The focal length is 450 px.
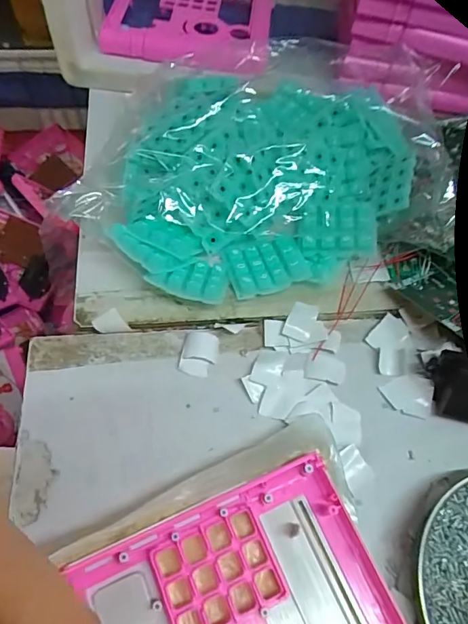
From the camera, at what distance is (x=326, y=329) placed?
342 millimetres

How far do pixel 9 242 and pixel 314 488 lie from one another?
63.9cm

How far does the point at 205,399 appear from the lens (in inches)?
12.44

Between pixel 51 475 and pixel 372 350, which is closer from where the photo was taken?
pixel 51 475

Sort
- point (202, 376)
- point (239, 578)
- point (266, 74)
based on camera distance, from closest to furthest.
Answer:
point (239, 578) < point (202, 376) < point (266, 74)

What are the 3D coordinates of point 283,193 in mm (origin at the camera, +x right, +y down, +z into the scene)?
(37, -90, 344)

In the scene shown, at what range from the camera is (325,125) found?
0.385 meters

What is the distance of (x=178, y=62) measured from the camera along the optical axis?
1.306 feet

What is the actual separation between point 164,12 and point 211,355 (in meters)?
0.367

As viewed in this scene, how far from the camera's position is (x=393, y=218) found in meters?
0.363

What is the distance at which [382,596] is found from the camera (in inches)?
9.50

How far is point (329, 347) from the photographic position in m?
0.336

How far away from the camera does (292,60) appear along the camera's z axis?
39.8 centimetres

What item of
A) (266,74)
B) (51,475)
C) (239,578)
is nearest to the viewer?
(239,578)

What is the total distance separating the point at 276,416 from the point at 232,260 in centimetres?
12.1

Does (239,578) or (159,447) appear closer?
(239,578)

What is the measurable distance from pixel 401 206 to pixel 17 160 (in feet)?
2.487

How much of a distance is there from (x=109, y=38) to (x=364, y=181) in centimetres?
28.7

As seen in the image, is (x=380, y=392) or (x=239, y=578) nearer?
(x=239, y=578)

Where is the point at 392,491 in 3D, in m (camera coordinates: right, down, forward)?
(0.104, 0.118, 0.297)

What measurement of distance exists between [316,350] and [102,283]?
0.550 ft

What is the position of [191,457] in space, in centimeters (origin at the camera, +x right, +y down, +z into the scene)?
(-2.8, 9.5, 29.7)

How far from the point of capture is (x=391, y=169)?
375mm
